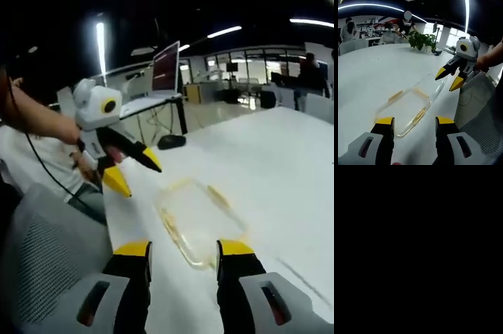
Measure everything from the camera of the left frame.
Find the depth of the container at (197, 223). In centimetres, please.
23 centimetres
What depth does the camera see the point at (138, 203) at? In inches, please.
12 inches
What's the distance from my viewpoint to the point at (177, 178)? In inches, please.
14 inches
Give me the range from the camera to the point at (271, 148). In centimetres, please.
36 centimetres
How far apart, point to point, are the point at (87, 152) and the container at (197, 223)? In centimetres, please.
21 centimetres
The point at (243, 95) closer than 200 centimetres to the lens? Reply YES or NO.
NO
